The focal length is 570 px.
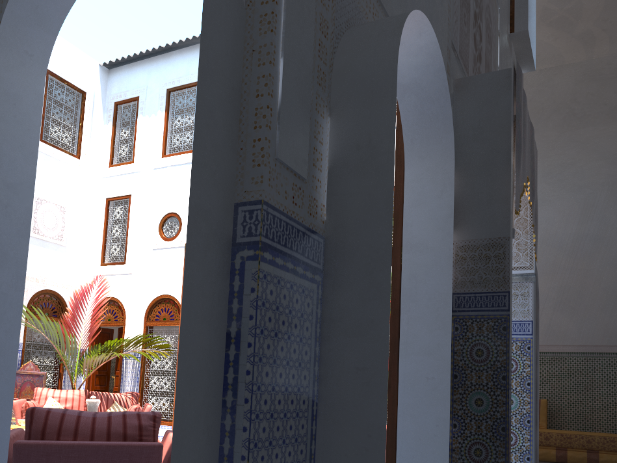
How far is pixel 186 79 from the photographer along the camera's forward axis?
7992mm

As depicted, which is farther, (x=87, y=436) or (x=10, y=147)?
(x=87, y=436)

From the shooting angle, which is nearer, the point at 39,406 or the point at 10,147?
the point at 10,147

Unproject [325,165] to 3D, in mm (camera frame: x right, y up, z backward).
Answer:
(43, 166, -1511)

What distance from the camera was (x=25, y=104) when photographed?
5.16ft

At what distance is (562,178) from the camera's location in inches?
304

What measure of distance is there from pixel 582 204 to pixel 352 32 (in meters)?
6.75

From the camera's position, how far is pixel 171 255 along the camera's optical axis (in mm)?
7379

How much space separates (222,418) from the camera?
112 centimetres

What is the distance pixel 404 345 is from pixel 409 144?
28.7 inches

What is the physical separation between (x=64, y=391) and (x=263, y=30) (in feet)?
18.8

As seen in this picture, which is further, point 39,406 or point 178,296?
point 178,296

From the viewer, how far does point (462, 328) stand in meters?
2.69

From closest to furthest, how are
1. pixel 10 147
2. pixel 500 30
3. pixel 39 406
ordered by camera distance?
pixel 10 147, pixel 500 30, pixel 39 406

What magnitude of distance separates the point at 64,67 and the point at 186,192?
7.94 ft

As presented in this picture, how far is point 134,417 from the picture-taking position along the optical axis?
7.89 feet

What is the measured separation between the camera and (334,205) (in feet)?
4.87

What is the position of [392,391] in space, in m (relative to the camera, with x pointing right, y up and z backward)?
(0.33, -0.63, -2.18)

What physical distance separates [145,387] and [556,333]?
533 centimetres

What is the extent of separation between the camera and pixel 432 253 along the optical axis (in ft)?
6.59

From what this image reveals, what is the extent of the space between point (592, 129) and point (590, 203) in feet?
3.24

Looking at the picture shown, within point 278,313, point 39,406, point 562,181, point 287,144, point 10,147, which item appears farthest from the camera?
point 562,181

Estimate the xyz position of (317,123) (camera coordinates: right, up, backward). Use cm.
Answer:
(2, 26, -149)
